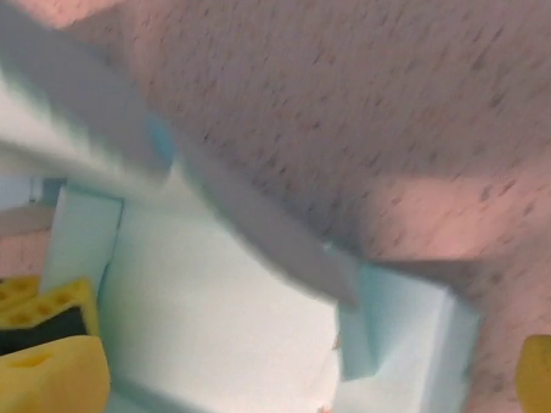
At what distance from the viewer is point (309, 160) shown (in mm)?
220

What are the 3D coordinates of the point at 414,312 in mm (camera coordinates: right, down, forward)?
(50, 38, 172)

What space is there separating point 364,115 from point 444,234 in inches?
2.48

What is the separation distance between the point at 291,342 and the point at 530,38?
159mm

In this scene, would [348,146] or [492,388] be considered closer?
[492,388]

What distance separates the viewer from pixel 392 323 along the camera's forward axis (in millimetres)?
176

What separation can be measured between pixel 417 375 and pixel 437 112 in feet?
0.336

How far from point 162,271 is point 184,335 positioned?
3.6cm

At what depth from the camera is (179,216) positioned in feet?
0.824

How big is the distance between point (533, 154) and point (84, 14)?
0.971 ft

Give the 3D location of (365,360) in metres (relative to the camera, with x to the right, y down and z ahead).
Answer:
(0.033, 0.056, 0.176)

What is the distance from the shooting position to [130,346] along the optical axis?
26.2cm

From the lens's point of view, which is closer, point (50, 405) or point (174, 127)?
point (50, 405)

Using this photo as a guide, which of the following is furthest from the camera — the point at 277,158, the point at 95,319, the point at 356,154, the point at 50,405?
the point at 95,319

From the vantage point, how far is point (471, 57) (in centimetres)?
18.7

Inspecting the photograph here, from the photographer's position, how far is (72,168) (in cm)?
20.3

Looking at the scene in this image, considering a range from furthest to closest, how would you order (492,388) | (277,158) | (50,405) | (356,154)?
(277,158)
(356,154)
(492,388)
(50,405)

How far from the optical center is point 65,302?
239 mm

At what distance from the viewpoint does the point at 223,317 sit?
0.232m

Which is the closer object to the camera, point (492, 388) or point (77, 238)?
point (492, 388)

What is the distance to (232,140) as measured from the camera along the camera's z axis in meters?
0.244

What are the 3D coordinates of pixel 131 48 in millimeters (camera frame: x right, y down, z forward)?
(-89, -98, 295)

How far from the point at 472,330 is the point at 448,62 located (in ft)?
0.352
